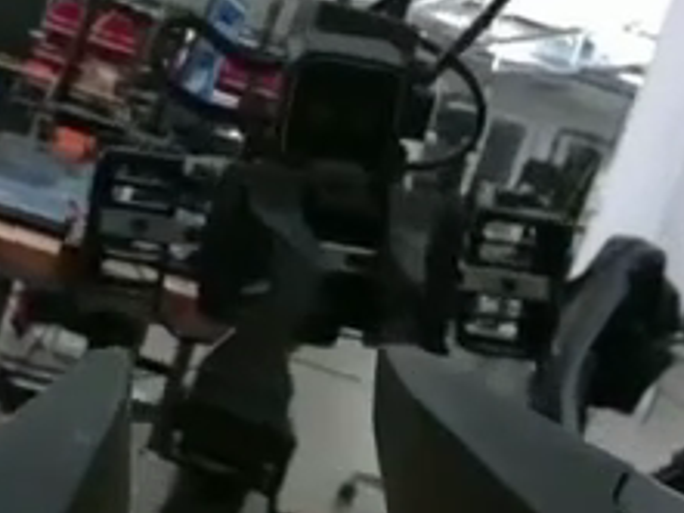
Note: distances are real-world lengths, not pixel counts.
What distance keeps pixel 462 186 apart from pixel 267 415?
322mm

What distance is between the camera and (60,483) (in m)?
0.071

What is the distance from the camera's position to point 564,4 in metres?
5.490

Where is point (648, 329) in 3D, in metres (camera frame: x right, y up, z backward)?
(0.871, -0.208, -3.118)

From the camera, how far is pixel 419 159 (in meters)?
0.421

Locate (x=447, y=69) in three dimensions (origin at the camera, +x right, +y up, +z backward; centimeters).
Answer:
(4.2, 7.9, -43.4)

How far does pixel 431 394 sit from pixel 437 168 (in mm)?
329

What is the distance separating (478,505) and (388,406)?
2.2cm

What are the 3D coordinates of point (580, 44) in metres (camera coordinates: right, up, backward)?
(1.226, 1.125, -5.533)

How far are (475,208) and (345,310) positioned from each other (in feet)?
0.213

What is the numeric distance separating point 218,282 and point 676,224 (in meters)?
5.122

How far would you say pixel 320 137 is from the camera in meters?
0.406

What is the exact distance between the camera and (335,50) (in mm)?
401

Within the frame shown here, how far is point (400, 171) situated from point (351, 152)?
21 mm

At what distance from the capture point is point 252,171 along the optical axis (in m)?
0.380

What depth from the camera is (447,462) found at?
0.288 ft

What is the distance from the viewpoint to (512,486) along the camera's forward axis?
0.077m

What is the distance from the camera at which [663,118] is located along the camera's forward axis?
5227 mm
